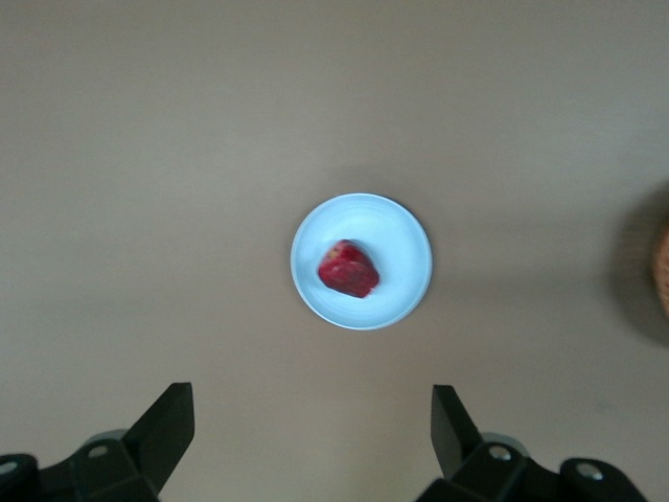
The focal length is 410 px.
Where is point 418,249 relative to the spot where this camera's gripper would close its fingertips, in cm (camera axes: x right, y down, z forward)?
(12.6, -7.1, 41.5)

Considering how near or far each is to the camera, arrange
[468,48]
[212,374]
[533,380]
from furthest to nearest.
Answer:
1. [212,374]
2. [533,380]
3. [468,48]

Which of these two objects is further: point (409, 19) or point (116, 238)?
point (116, 238)

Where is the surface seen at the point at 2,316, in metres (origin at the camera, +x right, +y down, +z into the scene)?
(-0.569, 0.103, 0.682)

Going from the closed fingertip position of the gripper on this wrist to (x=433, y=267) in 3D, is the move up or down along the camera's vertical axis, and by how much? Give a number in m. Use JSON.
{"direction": "up", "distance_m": 0.045}

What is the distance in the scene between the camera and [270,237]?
61.3cm

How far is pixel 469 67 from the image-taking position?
548 mm

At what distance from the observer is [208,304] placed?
0.640 meters

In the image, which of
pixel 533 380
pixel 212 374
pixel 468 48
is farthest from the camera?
pixel 212 374

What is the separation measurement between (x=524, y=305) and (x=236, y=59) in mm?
549

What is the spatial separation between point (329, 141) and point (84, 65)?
1.279ft

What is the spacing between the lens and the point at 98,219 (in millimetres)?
637

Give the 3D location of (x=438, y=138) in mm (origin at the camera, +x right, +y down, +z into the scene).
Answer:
(141, -164, 566)

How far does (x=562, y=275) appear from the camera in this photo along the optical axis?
57.7cm

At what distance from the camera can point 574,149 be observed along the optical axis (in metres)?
0.550

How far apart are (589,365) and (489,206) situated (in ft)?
0.917

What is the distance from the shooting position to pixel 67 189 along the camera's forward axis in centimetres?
63.5

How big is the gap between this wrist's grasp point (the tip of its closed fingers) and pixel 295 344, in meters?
0.480

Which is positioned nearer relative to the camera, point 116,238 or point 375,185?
point 375,185

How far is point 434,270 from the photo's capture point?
23.44 inches

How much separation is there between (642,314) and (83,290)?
2.813 feet

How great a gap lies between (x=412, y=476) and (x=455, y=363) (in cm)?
20.3

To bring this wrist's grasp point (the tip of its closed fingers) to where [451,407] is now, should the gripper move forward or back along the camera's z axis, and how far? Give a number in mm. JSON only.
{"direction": "back", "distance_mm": 34}

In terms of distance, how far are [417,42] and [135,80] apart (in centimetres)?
41.5

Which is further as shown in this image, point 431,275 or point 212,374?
point 212,374

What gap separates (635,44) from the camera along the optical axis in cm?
52.3

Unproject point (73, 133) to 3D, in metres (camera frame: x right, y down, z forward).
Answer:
(-0.408, -0.189, 0.620)
